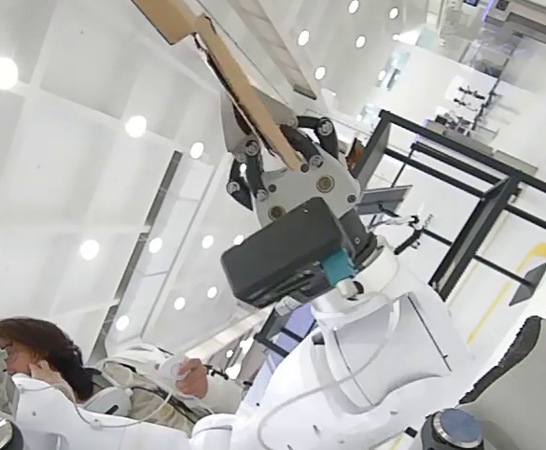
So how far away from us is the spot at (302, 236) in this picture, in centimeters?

It's roughly 24.1 centimeters from the lens.

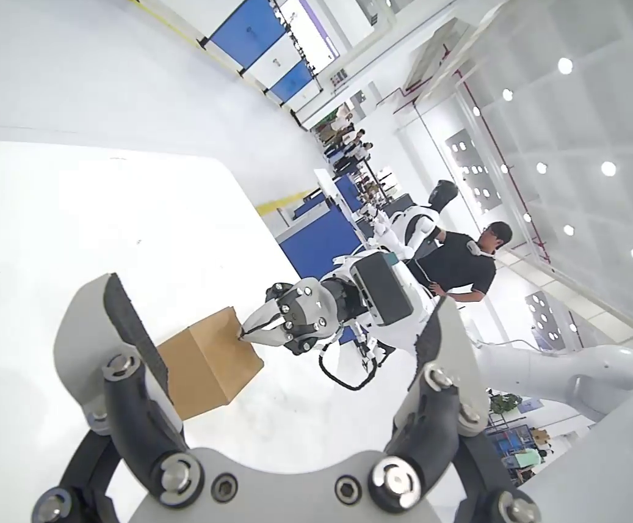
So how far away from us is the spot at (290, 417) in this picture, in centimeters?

It's roughly 45.5 centimeters from the lens.

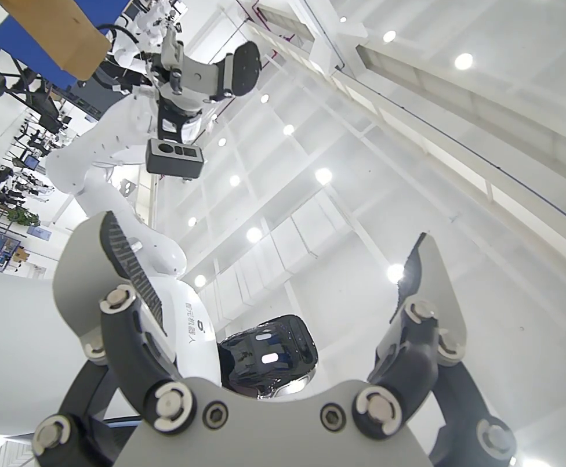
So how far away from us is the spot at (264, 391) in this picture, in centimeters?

It's roughly 61.1 centimeters from the lens.

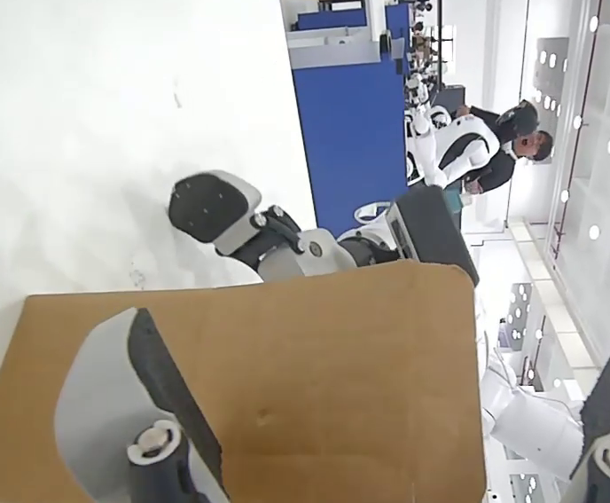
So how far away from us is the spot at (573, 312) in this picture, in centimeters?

It's roughly 669.8 centimeters from the lens.

